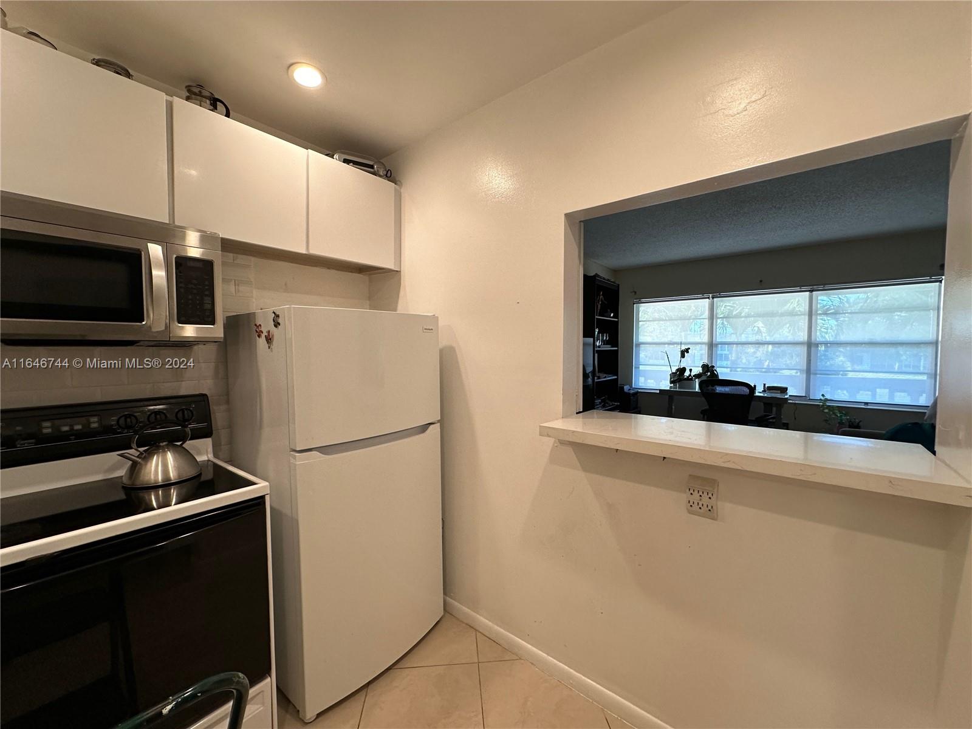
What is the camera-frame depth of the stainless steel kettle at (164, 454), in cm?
125.4
